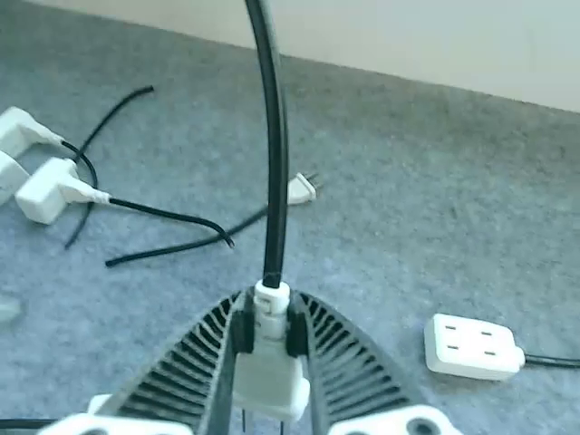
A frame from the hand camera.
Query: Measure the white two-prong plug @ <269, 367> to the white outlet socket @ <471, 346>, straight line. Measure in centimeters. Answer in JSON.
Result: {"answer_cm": 15.5}
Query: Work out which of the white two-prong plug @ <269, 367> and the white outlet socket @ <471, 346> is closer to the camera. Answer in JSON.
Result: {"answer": "white two-prong plug"}
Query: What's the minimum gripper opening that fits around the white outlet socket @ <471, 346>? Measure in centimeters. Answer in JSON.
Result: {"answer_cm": 3.3}
